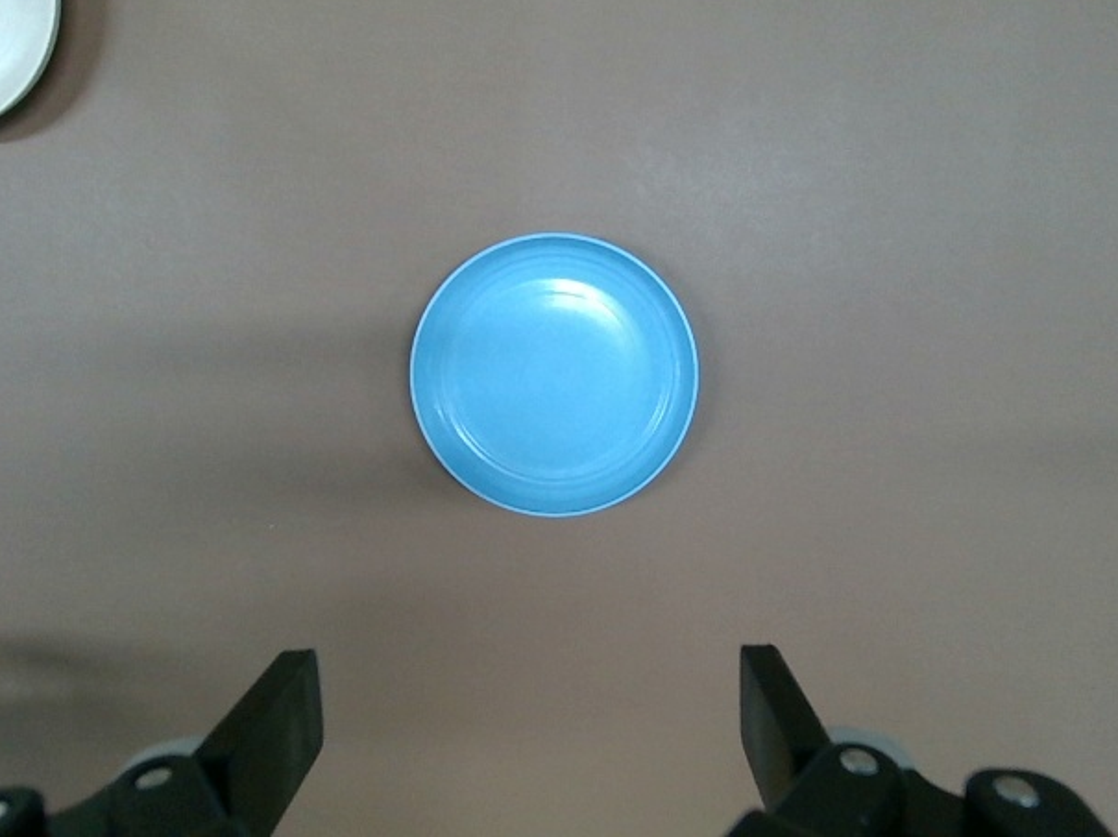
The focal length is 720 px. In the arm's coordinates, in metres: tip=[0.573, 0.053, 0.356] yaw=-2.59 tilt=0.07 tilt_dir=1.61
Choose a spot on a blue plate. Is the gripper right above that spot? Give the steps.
Blue plate: at (553, 372)
Spot straight below the gripper: (575, 392)
Offset right in the image ≈ -0.016 m
Offset up in the image ≈ 0.014 m
Image right, in the arm's axes = (cos(yaw), sin(yaw)) = (cos(-2.59), sin(-2.59)) = (-0.852, -0.524)
Image up, in the arm's axes = (-sin(yaw), cos(yaw)) = (0.524, -0.852)
Move = offset right × image right + offset up × image up = -0.016 × (-0.852, -0.524) + 0.014 × (0.524, -0.852) = (0.021, -0.004) m
Target = tip + move = (0.573, 0.053) + (0.021, -0.004) = (0.594, 0.049) m
Length of the move = √(0.021² + (-0.004)²) = 0.021 m
Lined up (within 0.02 m)? 0.021 ≥ 0.02, so no
